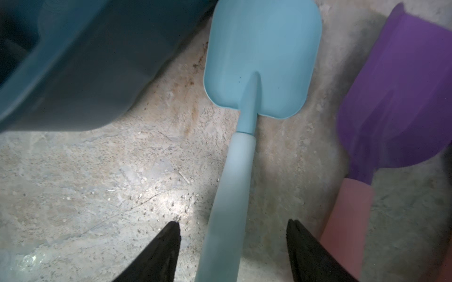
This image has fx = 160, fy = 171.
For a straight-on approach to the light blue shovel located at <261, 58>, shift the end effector 2.3 cm right and 8.6 cm up.
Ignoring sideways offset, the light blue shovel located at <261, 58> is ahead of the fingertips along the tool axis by 6.7 cm.
